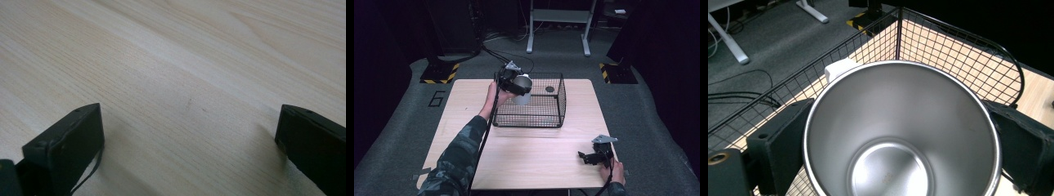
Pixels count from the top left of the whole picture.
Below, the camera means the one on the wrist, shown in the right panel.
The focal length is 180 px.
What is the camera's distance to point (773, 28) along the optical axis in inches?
63.73

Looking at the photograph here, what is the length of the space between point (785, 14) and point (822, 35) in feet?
1.906

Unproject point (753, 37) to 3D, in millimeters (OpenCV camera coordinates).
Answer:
(-1125, -540, 1556)

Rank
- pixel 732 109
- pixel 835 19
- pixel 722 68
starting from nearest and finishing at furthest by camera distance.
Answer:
pixel 732 109 → pixel 722 68 → pixel 835 19

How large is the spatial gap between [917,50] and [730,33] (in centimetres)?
190.0

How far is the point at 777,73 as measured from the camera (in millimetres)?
1289

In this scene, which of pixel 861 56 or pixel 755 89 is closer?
pixel 861 56

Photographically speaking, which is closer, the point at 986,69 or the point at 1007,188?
the point at 1007,188

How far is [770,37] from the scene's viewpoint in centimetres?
155.0

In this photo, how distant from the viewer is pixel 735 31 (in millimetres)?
1610

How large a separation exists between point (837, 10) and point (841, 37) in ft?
1.441

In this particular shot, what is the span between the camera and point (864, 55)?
454mm

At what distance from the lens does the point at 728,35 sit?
58.33 inches

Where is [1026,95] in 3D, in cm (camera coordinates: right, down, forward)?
(30.1, -0.6, 36.5)

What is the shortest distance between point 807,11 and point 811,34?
345 millimetres

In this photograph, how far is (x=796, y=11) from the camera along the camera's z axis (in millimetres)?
1783

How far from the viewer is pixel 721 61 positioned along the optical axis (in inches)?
54.33
